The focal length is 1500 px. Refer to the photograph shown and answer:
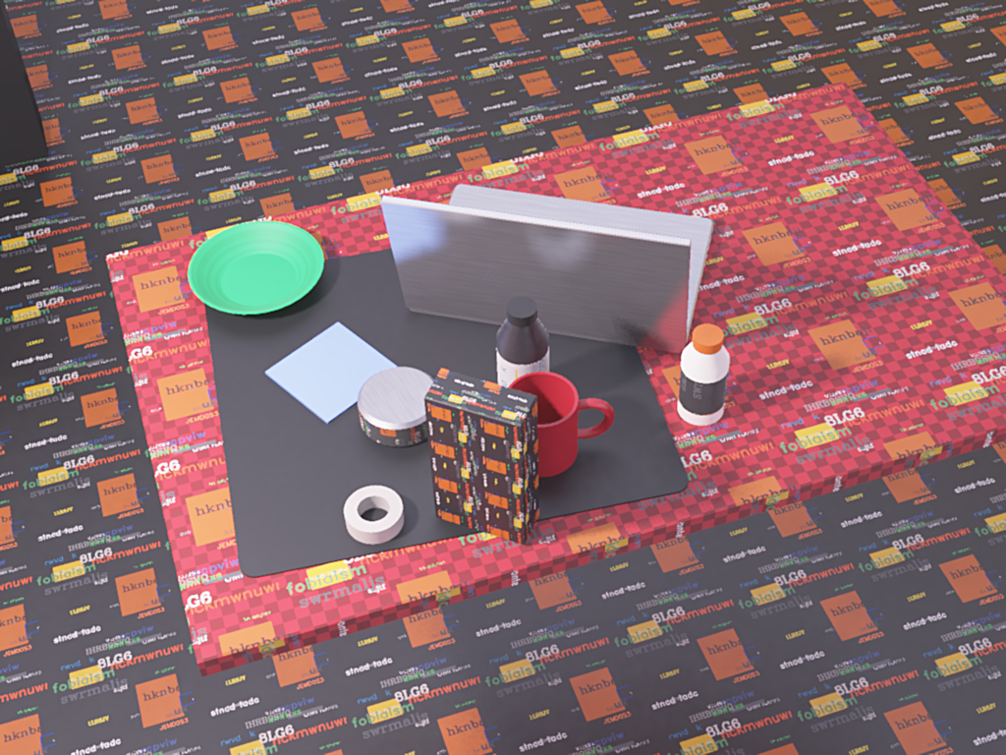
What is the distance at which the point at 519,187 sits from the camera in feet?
5.897

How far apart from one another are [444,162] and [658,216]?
1303 mm

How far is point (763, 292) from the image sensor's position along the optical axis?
5.461 ft

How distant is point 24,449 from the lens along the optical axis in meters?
2.505

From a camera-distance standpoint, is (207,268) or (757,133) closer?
(207,268)

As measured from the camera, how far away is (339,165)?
2982mm

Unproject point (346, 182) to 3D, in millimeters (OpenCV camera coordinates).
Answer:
(-307, -383, 2946)

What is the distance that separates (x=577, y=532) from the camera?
1450 millimetres

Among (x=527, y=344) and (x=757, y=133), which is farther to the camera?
(x=757, y=133)

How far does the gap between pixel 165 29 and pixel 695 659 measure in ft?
6.308

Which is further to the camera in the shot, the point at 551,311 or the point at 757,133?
the point at 757,133

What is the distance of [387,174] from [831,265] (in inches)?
56.26

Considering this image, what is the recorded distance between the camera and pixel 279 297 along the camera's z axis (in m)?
1.672

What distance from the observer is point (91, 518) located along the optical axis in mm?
2403

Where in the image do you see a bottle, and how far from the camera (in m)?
(703, 377), 1.483 m

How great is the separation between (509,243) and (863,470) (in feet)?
1.374

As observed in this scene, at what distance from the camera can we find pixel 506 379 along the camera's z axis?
1.510 m

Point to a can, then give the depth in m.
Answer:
[395, 406], 1.516 m

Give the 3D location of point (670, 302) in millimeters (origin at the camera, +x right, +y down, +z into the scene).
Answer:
(170, -76, 1521)
